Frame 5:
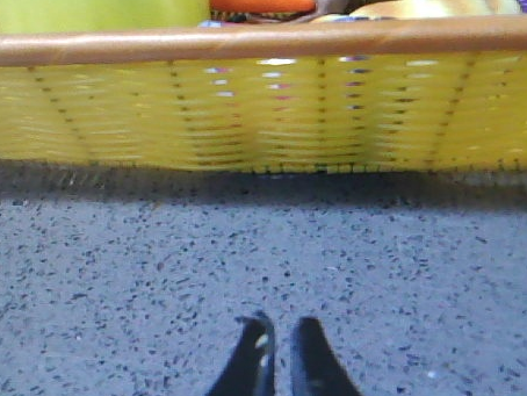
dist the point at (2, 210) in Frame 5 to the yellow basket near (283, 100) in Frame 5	12.1 cm
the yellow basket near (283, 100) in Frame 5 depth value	18.5 cm
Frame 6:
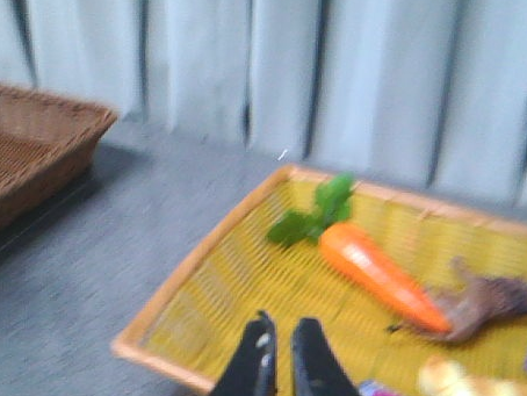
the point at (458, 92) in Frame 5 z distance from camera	17.4 cm
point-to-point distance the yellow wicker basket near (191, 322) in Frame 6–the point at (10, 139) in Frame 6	43.1 cm
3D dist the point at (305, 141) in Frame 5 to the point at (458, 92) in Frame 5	5.6 cm
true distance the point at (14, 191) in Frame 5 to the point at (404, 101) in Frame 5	15.8 cm
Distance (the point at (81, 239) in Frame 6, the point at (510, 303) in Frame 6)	40.9 cm
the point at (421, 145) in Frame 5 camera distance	20.1 cm
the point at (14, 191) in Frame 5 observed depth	23.5 cm
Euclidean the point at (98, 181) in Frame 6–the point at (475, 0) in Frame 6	46.6 cm
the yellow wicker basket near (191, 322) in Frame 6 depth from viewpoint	43.5 cm
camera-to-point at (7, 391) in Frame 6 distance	42.0 cm
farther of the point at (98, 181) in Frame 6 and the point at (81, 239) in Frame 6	The point at (98, 181) in Frame 6
